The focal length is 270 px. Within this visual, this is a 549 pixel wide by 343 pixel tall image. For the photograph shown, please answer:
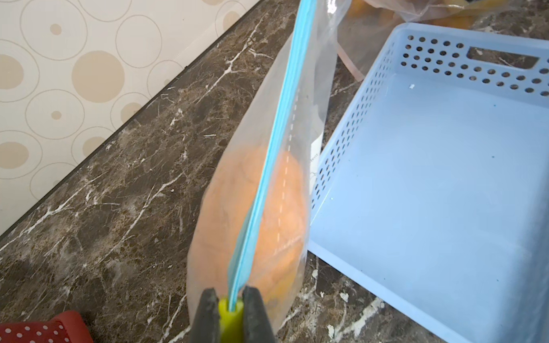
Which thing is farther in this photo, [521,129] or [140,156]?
[140,156]

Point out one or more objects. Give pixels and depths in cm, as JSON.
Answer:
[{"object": "little yellow-green slider", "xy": [229, 324], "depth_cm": 8.2}]

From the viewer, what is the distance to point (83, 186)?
1.653 feet

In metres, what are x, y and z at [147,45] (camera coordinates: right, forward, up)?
(-0.283, 0.544, 0.263)

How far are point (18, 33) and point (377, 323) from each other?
653mm

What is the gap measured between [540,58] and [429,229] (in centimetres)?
22.9

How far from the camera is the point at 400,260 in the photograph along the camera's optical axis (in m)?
0.36

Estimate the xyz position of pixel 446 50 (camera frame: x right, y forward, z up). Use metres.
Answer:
(0.234, 0.410, 0.161)

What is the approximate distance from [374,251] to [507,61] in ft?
0.99

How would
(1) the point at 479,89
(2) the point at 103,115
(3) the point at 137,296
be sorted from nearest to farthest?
(3) the point at 137,296 → (1) the point at 479,89 → (2) the point at 103,115

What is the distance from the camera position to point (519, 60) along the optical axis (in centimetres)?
40.6

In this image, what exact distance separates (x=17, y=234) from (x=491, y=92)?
858 millimetres

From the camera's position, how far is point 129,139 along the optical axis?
53.7cm

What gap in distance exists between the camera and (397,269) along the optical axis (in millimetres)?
357

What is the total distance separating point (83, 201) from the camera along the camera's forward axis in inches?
19.20

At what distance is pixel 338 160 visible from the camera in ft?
1.31

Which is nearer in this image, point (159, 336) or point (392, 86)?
point (159, 336)

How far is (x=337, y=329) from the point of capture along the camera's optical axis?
0.34 metres
